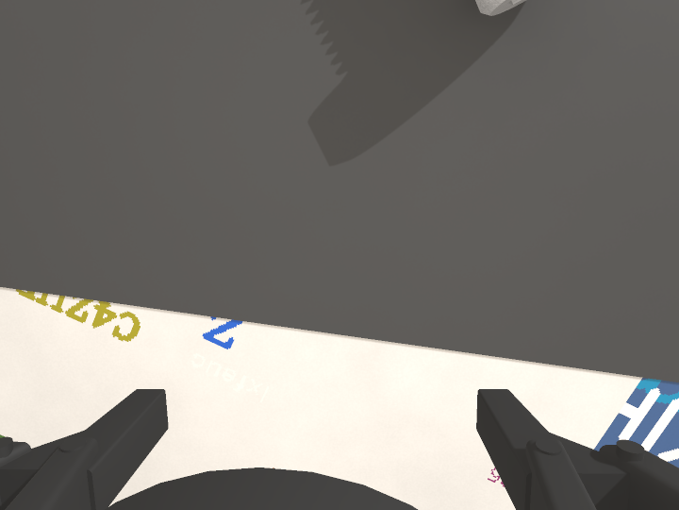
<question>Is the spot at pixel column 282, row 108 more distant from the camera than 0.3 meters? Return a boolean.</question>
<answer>False</answer>
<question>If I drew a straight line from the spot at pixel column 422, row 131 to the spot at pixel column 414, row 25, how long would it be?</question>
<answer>Best guess: 0.032 meters.</answer>
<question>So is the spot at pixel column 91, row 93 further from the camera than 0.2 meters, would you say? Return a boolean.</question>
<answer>False</answer>
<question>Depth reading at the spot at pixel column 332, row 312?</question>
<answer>It's 0.159 meters away.</answer>
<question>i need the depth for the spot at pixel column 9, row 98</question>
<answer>It's roughly 0.148 meters from the lens.</answer>
